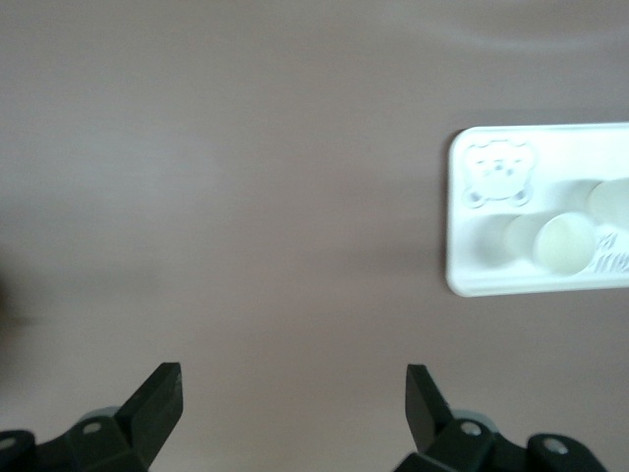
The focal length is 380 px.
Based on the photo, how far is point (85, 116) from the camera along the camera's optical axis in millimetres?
453

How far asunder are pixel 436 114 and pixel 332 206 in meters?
0.177

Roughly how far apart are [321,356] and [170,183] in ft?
0.992

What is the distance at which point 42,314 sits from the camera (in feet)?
1.599

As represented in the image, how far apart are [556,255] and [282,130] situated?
360mm

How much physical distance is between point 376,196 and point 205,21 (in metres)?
0.294

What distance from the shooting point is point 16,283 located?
47.9 cm

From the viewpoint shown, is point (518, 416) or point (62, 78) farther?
point (518, 416)

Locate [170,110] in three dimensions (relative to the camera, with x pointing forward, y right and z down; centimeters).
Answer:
(45.9, -17.8, -15.7)

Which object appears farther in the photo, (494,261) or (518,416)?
(518,416)

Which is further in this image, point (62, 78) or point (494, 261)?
point (494, 261)

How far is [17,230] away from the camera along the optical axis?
468 millimetres

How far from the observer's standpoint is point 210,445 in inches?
21.00

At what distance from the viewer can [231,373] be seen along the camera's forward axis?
51.8cm

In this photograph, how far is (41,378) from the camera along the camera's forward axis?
1.642 feet

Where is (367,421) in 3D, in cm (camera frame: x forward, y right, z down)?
(54.5, 7.1, 26.0)

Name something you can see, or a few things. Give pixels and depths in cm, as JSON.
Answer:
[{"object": "cups", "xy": [565, 244], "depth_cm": 44.1}, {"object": "tray", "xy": [462, 278], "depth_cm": 51.6}]

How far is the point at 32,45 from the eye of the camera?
1.433 feet
